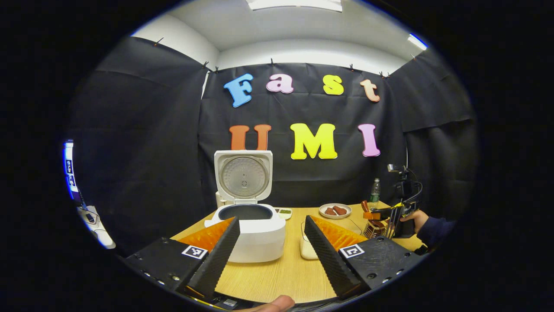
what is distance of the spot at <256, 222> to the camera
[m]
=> Roughly 0.299 m from the viewpoint.
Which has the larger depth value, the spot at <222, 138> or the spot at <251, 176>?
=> The spot at <222, 138>, it's more distant.
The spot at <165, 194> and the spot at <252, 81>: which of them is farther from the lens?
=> The more distant is the spot at <252, 81>.
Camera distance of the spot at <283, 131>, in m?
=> Somewhere near 0.964 m.
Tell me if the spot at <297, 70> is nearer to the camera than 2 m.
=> Yes
